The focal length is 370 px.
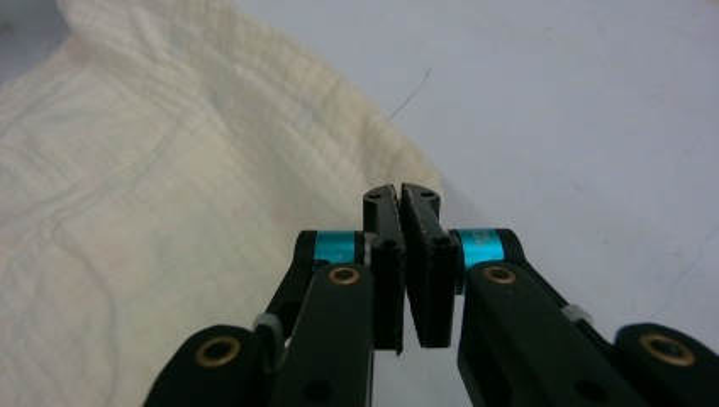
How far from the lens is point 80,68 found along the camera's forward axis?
0.784 ft

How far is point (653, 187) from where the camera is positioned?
0.14 meters

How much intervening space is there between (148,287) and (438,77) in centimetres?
16.7

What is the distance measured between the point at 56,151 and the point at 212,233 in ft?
0.40

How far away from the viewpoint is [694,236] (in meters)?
0.13

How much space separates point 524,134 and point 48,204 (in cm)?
24.0

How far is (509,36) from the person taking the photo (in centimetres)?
18.7

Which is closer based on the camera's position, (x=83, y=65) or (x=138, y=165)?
(x=138, y=165)

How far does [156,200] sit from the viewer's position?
0.18m

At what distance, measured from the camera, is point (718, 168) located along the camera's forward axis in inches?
5.55

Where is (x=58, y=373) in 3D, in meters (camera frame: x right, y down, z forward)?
(-0.124, 0.070, 0.151)

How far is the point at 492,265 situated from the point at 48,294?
7.74 inches

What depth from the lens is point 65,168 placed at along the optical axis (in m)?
0.20

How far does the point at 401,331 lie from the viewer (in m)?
0.08

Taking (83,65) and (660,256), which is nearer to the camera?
(660,256)

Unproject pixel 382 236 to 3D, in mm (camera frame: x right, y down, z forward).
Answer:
(5, 8, 84)

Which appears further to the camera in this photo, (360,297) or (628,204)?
(628,204)

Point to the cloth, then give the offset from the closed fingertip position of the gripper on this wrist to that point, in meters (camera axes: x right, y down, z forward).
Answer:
[170,211], offset (-0.100, -0.003, 0.064)
